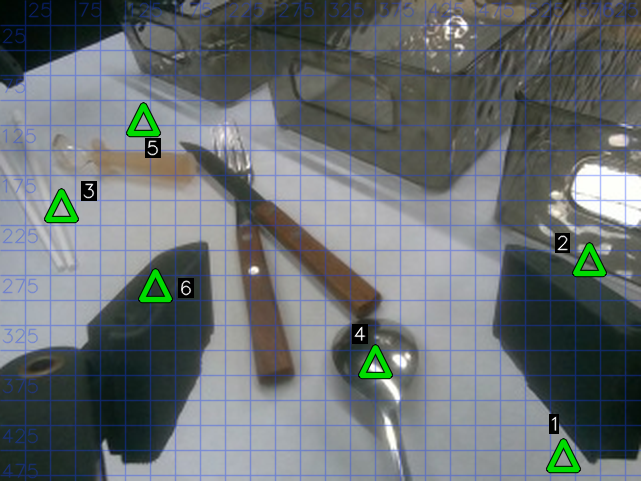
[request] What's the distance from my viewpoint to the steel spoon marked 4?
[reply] 18.4 centimeters
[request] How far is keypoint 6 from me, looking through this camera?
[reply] 7.7 centimeters
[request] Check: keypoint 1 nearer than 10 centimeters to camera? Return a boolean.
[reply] false
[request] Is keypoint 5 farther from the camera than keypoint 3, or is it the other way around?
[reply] keypoint 5
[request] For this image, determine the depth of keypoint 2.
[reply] 21.4 centimeters
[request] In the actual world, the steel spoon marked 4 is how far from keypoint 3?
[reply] 25.0 centimeters
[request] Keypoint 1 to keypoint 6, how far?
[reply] 16.3 centimeters
